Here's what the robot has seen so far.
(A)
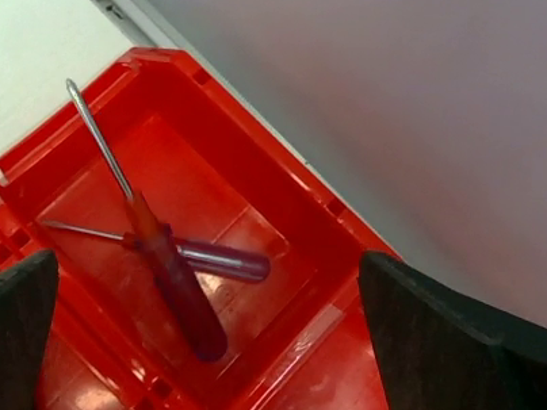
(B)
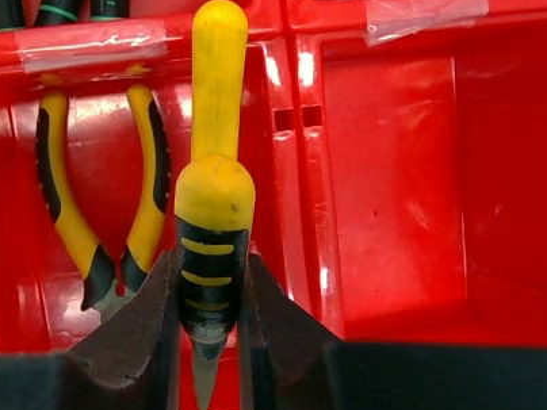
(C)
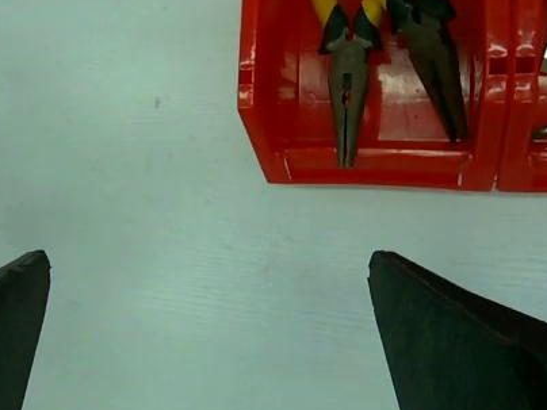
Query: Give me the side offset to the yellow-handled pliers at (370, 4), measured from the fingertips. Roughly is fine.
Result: 9 cm right.
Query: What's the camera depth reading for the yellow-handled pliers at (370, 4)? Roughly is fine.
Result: 28 cm.
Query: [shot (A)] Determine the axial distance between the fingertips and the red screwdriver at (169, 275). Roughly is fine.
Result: 8 cm.
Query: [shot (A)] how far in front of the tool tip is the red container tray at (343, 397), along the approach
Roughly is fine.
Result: 3 cm.
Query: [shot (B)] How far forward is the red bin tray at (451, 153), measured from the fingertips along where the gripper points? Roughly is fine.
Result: 11 cm.
